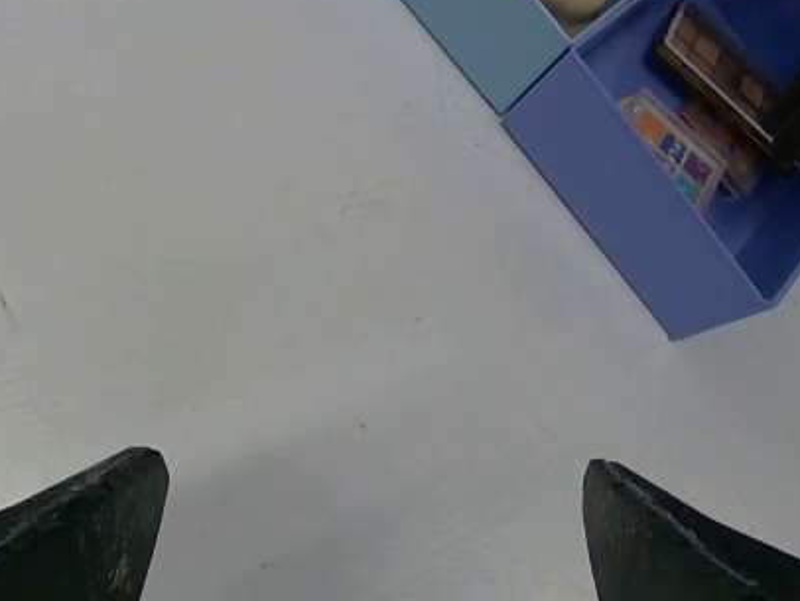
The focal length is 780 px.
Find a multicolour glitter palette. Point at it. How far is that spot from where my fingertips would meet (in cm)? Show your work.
Where the fingertips would meet: at (368, 474), depth: about 14.9 cm
Multicolour glitter palette: at (690, 162), depth: about 45.4 cm
Ahead = object depth - fingertip depth = 45.4 - 14.9 = 30.5 cm
Right of the fingertips: about 17.7 cm
Down from the fingertips: about -14.9 cm
Distance = sqrt(ahead^2 + right^2 + down^2) = sqrt(30.5^2 + 17.7^2 + (-14.9)^2) = 38.3 cm
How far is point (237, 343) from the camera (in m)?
0.353
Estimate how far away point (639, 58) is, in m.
0.491
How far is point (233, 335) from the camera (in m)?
0.353
